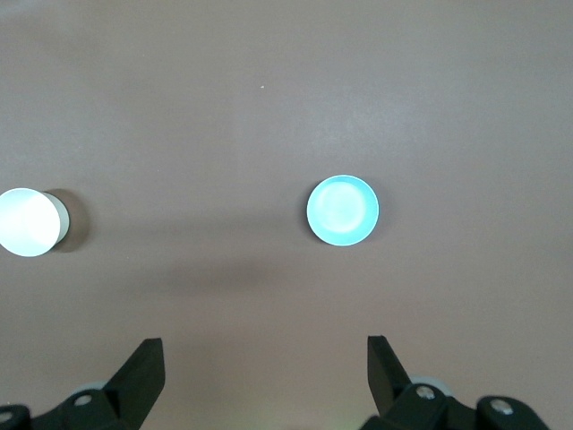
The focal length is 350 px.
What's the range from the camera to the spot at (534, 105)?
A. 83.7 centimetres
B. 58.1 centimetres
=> B
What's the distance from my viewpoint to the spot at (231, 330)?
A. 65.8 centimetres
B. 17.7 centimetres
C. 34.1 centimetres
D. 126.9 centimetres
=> A
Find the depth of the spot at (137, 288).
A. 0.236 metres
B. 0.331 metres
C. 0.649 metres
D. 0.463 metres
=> C
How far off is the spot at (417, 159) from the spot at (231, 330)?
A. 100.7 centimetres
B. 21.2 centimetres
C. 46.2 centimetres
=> C
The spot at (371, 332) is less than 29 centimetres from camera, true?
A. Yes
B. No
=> B
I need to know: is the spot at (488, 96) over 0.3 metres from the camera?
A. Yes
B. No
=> A
